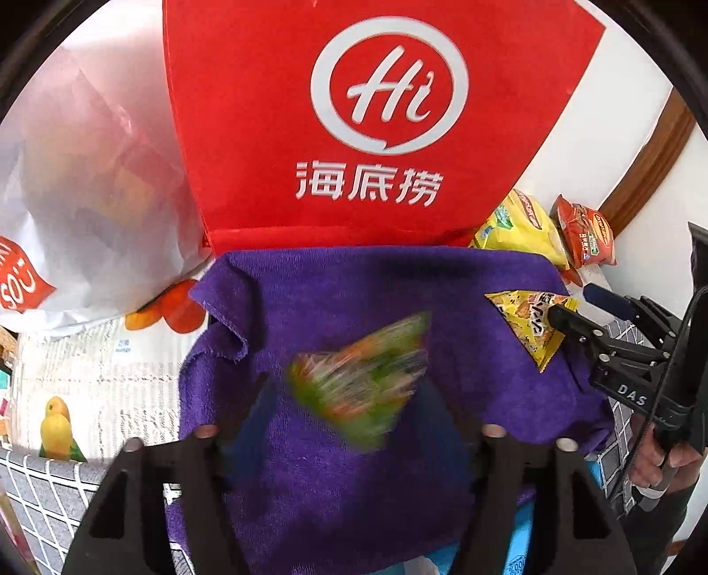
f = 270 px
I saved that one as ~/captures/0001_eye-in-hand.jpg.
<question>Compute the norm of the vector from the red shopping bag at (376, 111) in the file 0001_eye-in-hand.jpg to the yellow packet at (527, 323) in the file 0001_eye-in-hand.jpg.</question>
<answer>The distance is about 8.0 inches.</answer>
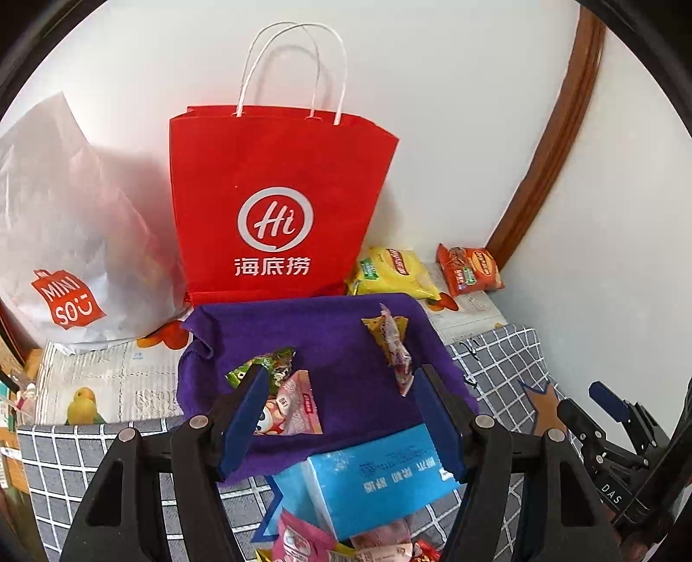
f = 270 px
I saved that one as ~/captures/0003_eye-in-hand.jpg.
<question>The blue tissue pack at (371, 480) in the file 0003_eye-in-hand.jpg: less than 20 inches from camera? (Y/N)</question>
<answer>Y</answer>
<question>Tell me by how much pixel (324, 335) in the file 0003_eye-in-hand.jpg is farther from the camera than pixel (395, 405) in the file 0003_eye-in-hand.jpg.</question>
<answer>Pixel (324, 335) in the file 0003_eye-in-hand.jpg is farther by 2.1 inches.</answer>
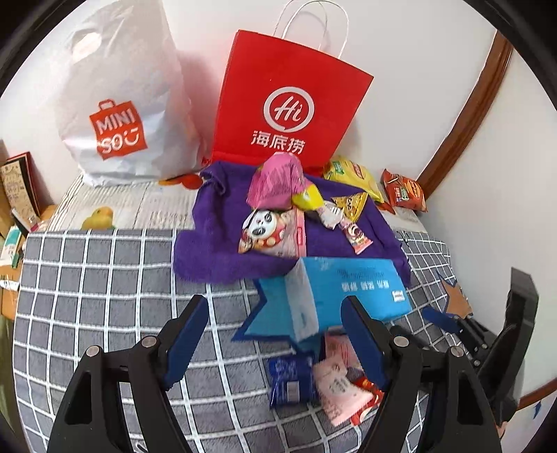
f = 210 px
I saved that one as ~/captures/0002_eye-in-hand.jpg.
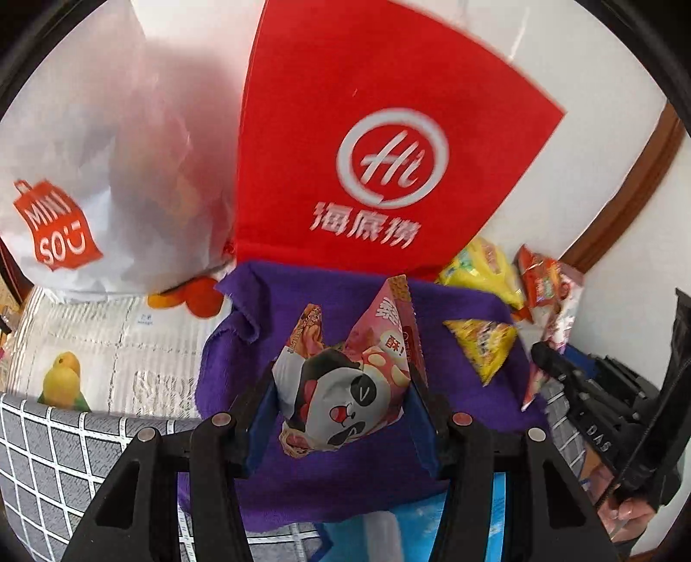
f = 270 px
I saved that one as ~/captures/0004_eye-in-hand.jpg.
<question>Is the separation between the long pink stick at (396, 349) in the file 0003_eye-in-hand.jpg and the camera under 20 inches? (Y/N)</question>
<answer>Y</answer>
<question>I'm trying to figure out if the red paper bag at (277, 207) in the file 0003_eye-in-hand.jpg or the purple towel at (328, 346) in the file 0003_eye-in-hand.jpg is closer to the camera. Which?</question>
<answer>The red paper bag is nearer the lens.</answer>
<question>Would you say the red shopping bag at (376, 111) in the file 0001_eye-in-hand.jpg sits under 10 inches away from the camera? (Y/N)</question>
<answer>Y</answer>
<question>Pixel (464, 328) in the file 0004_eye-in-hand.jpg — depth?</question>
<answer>I'd say 11.1 inches.</answer>
